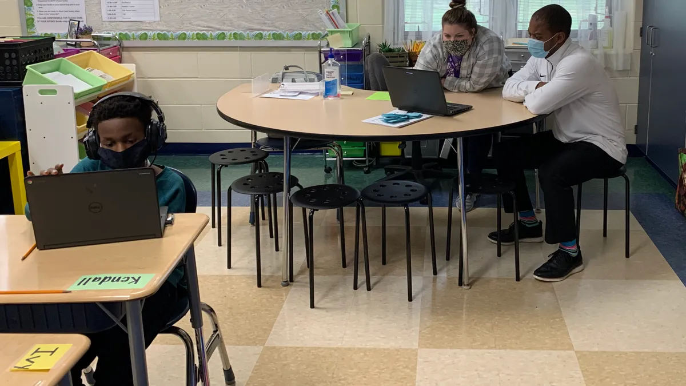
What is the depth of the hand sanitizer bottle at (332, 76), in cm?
371.1
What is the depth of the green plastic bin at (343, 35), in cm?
484.0
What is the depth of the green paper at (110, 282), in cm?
158.3
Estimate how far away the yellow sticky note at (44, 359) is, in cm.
124.4
